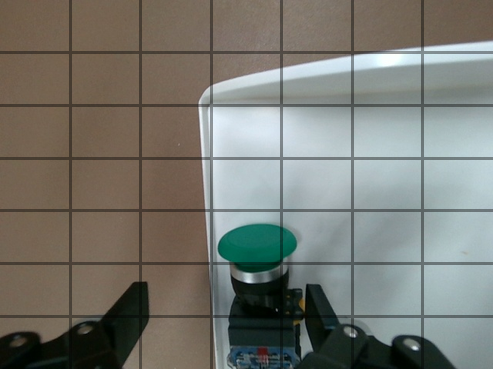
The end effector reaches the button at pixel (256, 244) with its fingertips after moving 0.6 in right, 1.3 in up and 0.7 in back.
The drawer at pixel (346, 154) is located 3.9 in from the end effector's fingertips.
